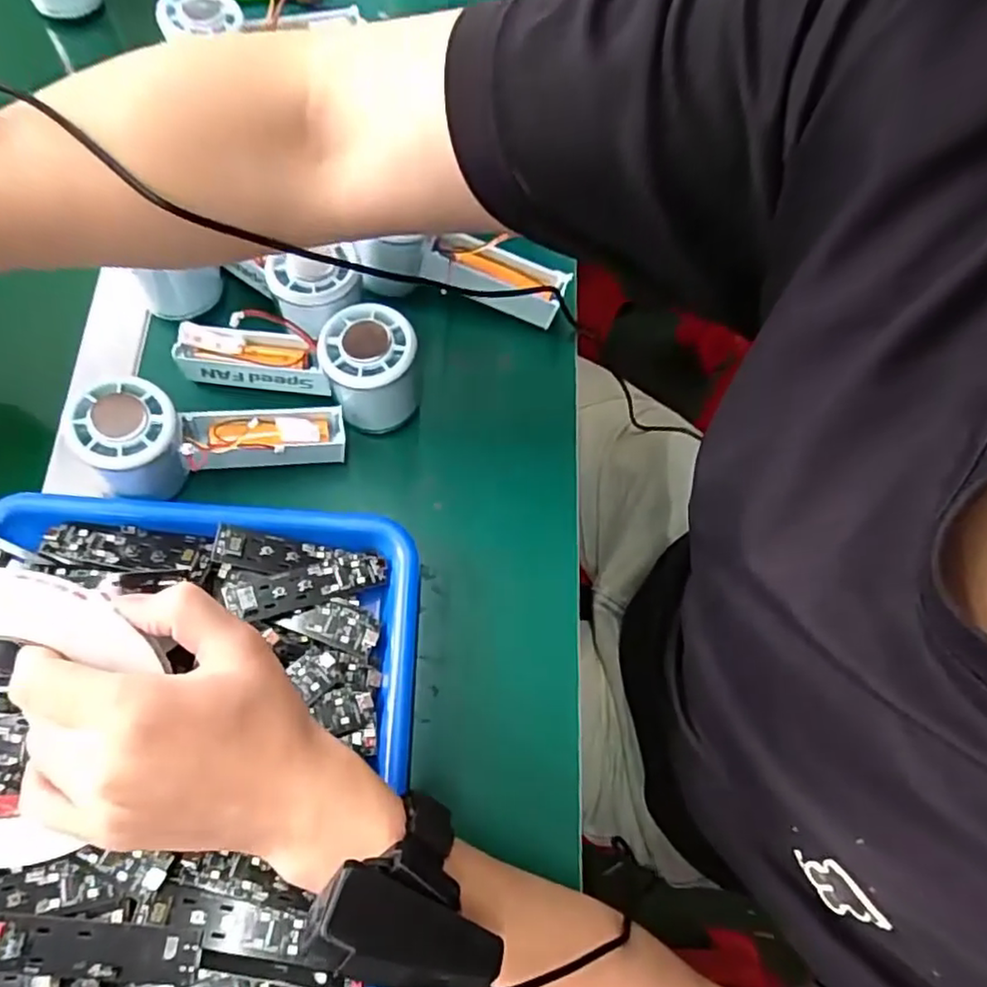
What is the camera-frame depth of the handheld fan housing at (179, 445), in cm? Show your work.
Edges: (61, 420), (343, 462)
Physical span across the view ≈ 16.9 cm
Span in pixels = √((343 − 61)² + (462 − 420)²) = 285 px
Focal length ≈ 630 px
Distance from the camera = focal length × physical span ÷ span in pixels = 630 × 16.9 ÷ 285 = 37.4 cm
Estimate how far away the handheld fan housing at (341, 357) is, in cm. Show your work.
Edges: (179, 329), (419, 402)
Physical span across the view ≈ 15.7 cm
Span in pixels = √((419 − 179)² + (402 − 329)²) = 251 px
Distance from the camera = focal length × physical span ÷ span in pixels = 630 × 15.7 ÷ 251 = 39.4 cm
